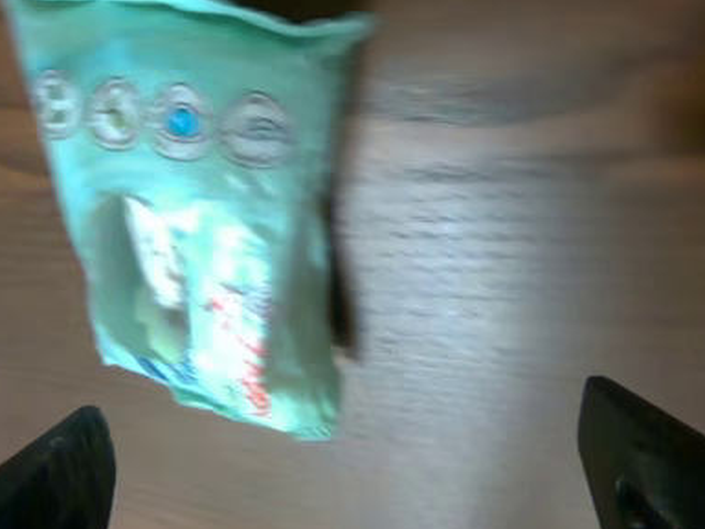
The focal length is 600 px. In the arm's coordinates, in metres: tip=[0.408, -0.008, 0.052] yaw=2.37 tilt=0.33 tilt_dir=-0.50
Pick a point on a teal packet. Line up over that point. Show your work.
Teal packet: at (186, 87)
Going straight down, the gripper lands at: (407, 242)
Gap right in the picture: about -0.037 m
Gap up in the picture: about 0.045 m
Picture right, in the arm's axes = (cos(yaw), sin(yaw)) = (cos(2.37), sin(2.37)) = (-0.717, 0.697)
Picture up, in the arm's axes = (-sin(yaw), cos(yaw)) = (-0.697, -0.717)
Move = gap right * picture right + gap up * picture up = -0.037 * (-0.717, 0.697) + 0.045 * (-0.697, -0.717) = (-0.005, -0.058) m
New position = tip + move = (0.408, -0.008) + (-0.005, -0.058) = (0.403, -0.066) m
Length of the move = sqrt((-0.005)^2 + (-0.058)^2) = 0.058 m
Lined up before moving (within 0.02 m)? 0.058 >= 0.02, so no
